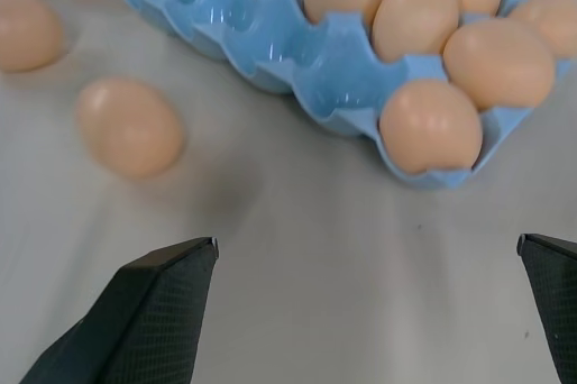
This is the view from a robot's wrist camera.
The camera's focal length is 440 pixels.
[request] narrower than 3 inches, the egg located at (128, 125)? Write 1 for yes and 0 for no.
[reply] 1
